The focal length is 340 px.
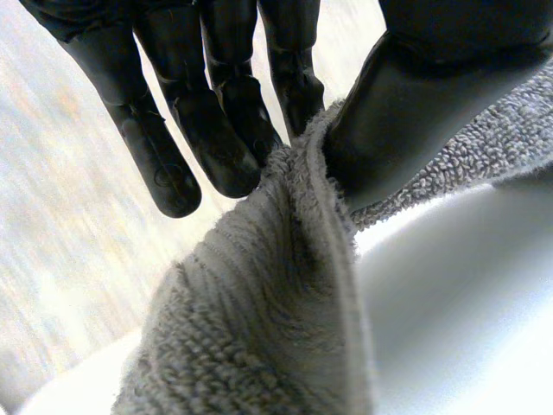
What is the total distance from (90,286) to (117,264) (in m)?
0.055

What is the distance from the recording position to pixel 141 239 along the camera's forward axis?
0.602 metres

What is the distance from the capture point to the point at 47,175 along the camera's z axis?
1.770ft

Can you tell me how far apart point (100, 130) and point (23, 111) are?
0.108m

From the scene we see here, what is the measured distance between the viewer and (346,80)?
72.3 cm

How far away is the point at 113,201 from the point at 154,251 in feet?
0.363

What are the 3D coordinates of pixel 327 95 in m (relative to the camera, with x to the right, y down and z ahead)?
(0.104, -0.241, 0.709)

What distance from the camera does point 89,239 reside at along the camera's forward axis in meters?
0.571

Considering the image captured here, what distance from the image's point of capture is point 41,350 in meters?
0.561

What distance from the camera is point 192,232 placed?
0.633m

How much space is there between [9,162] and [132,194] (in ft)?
0.596

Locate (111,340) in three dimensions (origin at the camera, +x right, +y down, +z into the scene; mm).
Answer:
(-296, 231, 599)

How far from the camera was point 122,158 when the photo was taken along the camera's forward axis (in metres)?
0.577

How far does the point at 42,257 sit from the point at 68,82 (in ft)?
0.936

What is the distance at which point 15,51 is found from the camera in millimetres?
507

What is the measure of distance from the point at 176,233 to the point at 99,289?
160 millimetres

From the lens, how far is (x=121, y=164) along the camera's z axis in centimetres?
57.8

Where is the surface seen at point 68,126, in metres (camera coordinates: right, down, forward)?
(-0.337, -0.135, 0.543)
